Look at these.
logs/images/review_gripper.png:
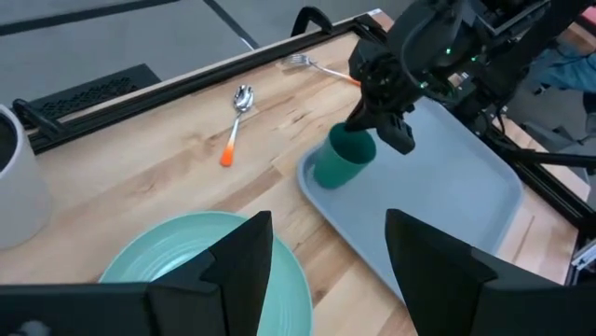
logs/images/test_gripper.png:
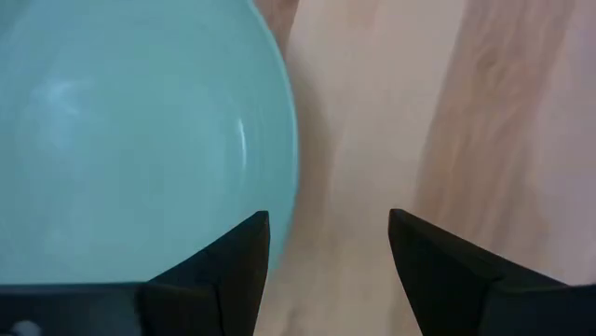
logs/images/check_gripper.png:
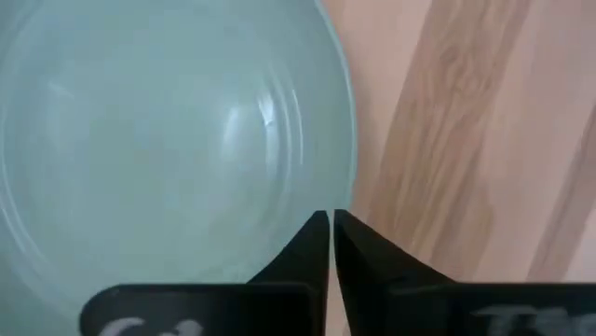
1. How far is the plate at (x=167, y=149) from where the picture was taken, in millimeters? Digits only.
174
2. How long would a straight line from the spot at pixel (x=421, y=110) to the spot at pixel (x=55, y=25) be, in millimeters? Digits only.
215
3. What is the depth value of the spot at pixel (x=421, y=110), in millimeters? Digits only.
158
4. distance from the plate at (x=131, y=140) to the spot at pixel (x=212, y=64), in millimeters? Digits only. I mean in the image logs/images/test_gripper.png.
72
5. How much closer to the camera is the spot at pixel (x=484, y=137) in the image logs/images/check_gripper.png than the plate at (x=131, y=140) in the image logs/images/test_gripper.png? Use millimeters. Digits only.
33
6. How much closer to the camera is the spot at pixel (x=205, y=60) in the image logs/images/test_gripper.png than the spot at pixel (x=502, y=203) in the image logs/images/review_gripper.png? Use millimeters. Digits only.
465
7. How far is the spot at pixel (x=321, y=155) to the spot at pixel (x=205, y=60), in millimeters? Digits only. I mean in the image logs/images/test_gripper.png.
85
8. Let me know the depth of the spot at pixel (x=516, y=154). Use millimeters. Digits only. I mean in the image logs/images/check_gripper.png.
152
